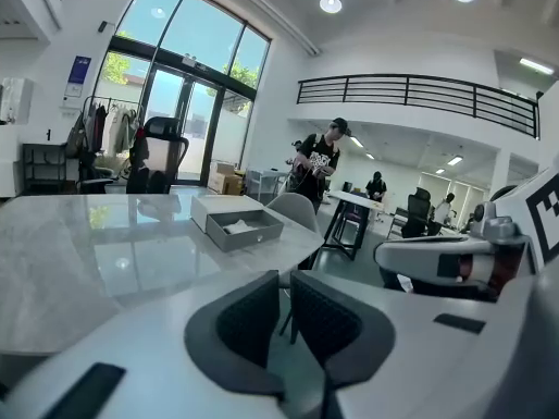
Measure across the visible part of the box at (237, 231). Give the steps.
True span ≈ 24.7 cm
Edge pixels: (207, 234), (282, 228)
Span in the image = √((282 − 207)² + (234 − 228)²) = 75 px
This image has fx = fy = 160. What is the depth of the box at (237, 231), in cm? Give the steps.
Depth = focal length × true span ÷ span in the image = 160 × 24.7 ÷ 75 = 52.7 cm
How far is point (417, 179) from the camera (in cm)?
499.8
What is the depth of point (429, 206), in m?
2.14
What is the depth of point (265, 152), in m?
4.42
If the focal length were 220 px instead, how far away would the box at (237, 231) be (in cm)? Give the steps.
Depth = focal length × true span ÷ span in the image = 220 × 24.7 ÷ 75 = 72.5 cm
